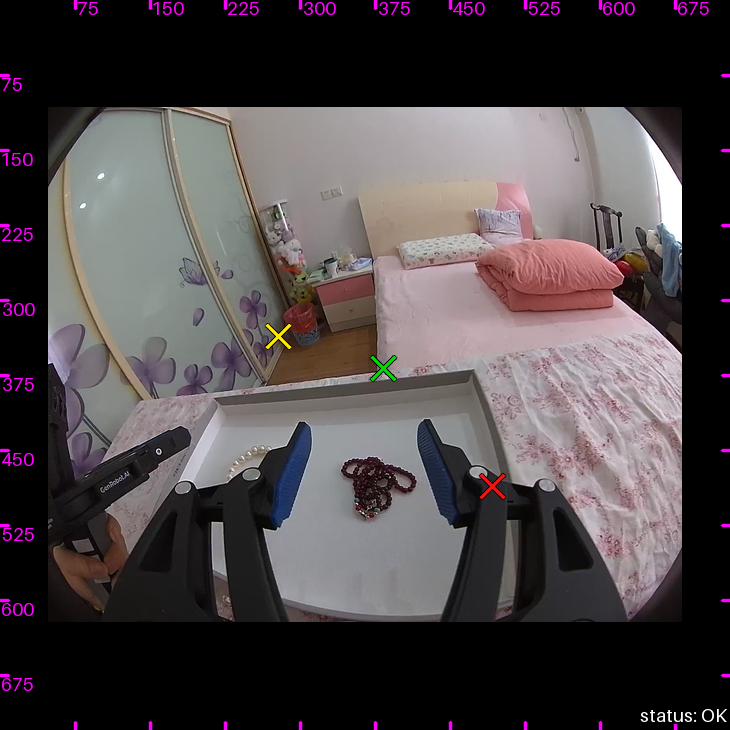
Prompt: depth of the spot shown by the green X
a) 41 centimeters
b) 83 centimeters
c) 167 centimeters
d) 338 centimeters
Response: b

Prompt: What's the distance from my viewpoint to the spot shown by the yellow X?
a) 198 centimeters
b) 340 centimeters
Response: a

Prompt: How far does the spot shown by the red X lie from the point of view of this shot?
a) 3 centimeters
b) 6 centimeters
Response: b

